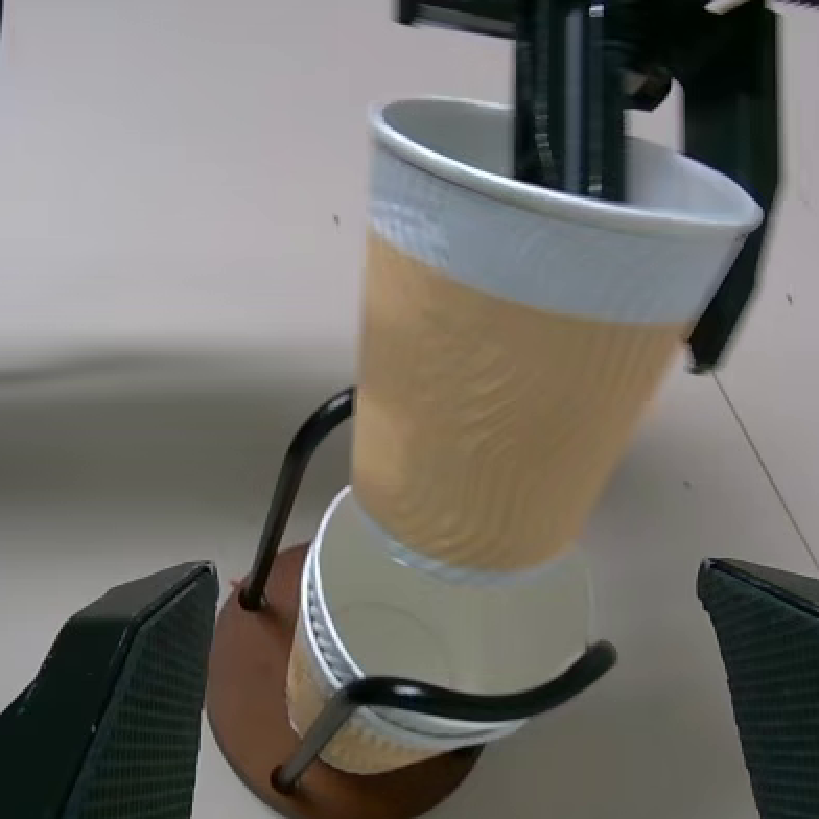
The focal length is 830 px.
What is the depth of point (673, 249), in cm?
13.0
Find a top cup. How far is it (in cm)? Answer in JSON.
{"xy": [533, 312], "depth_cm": 13.7}
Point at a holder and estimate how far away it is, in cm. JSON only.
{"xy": [272, 761], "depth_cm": 27.8}
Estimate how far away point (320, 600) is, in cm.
21.1
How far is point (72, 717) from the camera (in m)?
0.066
